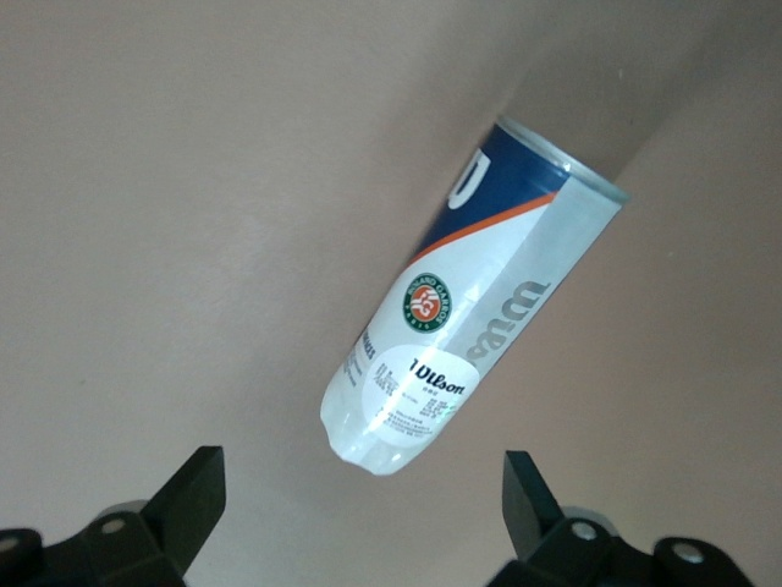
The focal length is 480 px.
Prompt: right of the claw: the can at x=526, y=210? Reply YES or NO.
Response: YES.

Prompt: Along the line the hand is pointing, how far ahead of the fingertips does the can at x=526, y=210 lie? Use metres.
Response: 0.053 metres.

